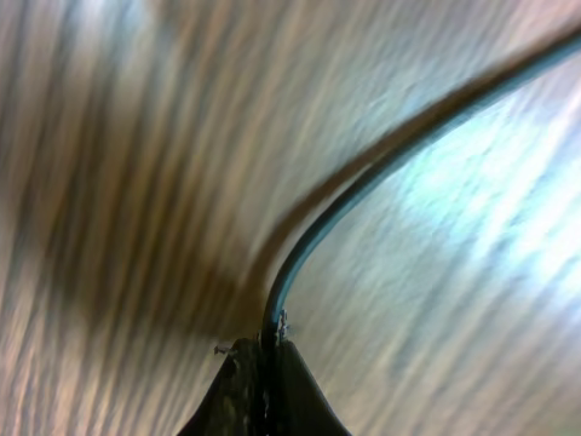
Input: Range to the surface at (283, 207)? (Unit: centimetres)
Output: 8.8 centimetres
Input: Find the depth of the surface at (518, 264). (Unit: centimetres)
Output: 10.5 centimetres
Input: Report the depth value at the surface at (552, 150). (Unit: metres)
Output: 0.092 metres
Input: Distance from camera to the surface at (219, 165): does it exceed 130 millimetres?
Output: no
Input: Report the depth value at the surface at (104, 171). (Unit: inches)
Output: 3.1 inches
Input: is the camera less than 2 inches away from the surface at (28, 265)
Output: no
